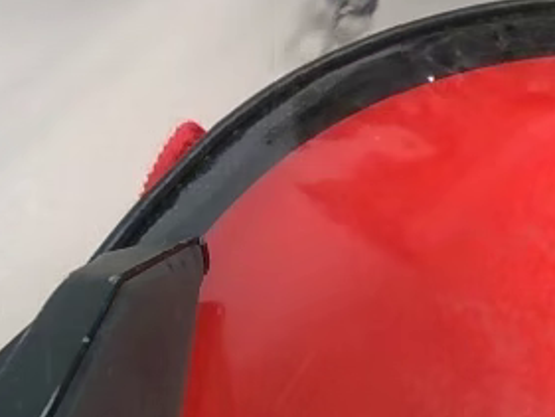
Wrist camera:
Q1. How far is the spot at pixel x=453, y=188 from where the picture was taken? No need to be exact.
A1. Approximately 12 centimeters.

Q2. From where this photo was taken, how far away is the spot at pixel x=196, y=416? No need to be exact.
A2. Its depth is about 11 centimeters.

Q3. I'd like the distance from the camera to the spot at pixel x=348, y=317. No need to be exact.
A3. Roughly 11 centimeters.

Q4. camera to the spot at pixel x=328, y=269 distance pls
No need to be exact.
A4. I'd say 12 centimeters.

